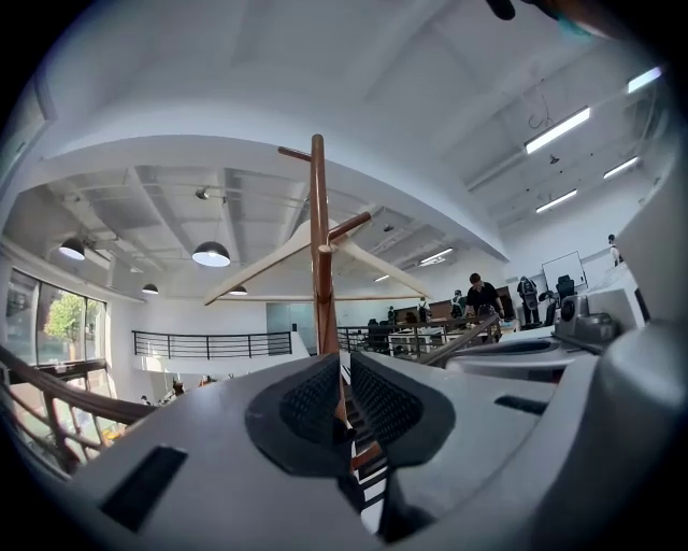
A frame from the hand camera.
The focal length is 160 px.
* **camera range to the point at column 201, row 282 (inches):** 164.5
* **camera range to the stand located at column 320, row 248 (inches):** 7.1
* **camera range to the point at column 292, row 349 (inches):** 199.6
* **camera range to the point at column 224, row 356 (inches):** 167.7
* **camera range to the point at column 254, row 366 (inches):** 170.3
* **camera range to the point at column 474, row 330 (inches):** 53.4
